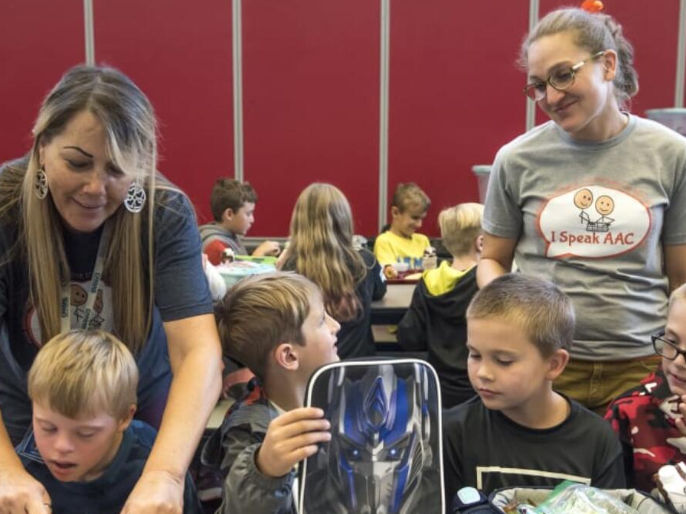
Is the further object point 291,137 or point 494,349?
point 291,137

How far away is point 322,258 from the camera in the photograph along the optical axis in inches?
127

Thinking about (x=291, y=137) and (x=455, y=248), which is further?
(x=291, y=137)

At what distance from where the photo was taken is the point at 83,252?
1473mm

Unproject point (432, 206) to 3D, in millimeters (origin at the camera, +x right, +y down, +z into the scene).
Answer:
(719, -401, 6092)

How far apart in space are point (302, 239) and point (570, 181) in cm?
164

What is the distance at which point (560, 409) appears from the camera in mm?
1559

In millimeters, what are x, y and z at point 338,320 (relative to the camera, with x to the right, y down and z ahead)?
(-20, 265, 3173)

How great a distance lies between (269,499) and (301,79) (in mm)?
5181

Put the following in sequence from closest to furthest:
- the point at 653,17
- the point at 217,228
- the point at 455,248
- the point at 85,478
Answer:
the point at 85,478 < the point at 455,248 < the point at 217,228 < the point at 653,17

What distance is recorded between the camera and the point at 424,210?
5208mm

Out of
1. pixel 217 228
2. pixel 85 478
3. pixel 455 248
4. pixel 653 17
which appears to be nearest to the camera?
pixel 85 478

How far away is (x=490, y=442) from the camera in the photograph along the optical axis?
1.53 meters

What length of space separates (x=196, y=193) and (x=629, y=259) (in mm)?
4748

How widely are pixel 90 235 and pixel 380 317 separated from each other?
2266 millimetres

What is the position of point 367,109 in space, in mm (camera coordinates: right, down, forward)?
(192, -1173, 6065)

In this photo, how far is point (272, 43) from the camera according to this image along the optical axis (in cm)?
598

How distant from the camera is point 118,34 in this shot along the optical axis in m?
5.98

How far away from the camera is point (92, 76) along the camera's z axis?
1.33 m

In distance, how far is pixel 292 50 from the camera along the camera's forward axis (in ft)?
19.7

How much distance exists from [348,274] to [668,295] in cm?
151

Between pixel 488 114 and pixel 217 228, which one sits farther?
pixel 488 114

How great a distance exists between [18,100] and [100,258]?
5254 mm
